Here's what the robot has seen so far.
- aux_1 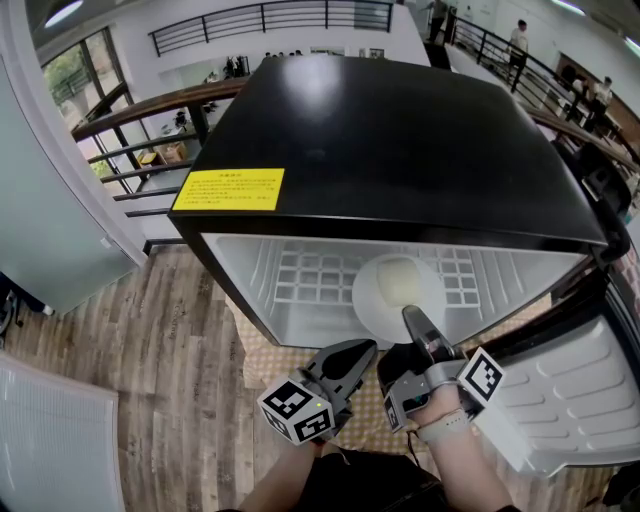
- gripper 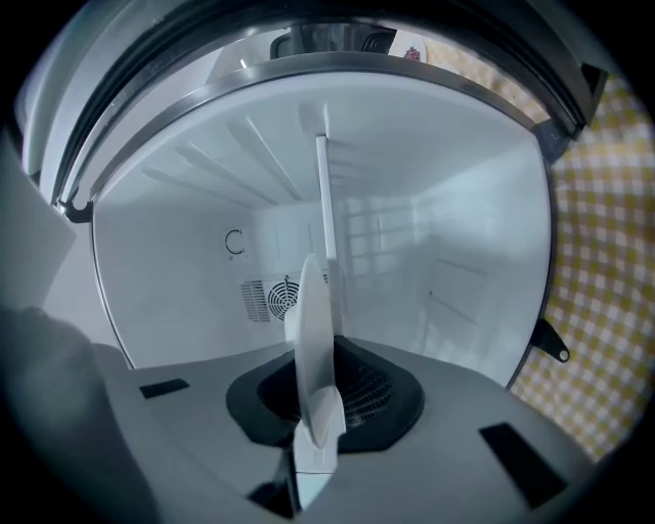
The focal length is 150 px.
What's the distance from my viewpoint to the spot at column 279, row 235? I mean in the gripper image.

26 cm.

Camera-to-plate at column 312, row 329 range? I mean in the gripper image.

9 cm or so.

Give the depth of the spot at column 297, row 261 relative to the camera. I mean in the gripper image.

Maybe 27 cm.

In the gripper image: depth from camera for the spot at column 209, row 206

I'd estimate 18 cm.

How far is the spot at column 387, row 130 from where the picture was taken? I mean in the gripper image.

It's 8 cm away.

